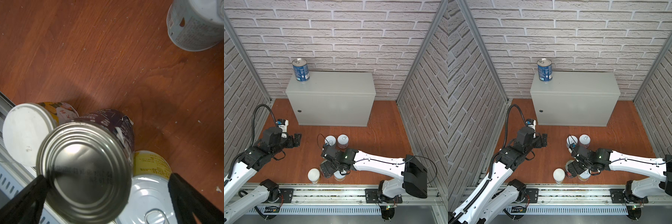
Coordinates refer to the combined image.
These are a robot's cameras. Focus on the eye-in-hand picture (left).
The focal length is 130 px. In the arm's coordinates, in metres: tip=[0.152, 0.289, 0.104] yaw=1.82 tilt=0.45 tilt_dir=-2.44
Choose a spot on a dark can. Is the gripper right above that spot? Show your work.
Dark can: at (85, 170)
Spot straight below the gripper: (105, 181)
Error right in the picture ≈ -0.013 m
Error up in the picture ≈ 0.011 m
Picture right, in the arm's axes = (cos(yaw), sin(yaw)) = (cos(1.82), sin(1.82)) = (-0.247, 0.969)
Picture up, in the arm's axes = (-sin(yaw), cos(yaw)) = (-0.969, -0.247)
Move = error right × picture right + error up × picture up = -0.013 × (-0.247, 0.969) + 0.011 × (-0.969, -0.247) = (-0.007, -0.015) m
New position = tip + move = (0.152, 0.289) + (-0.007, -0.015) = (0.145, 0.274) m
Length of the move = √((-0.007)² + (-0.015)²) = 0.017 m
Lined up (within 0.02 m)? 0.017 < 0.02, so yes
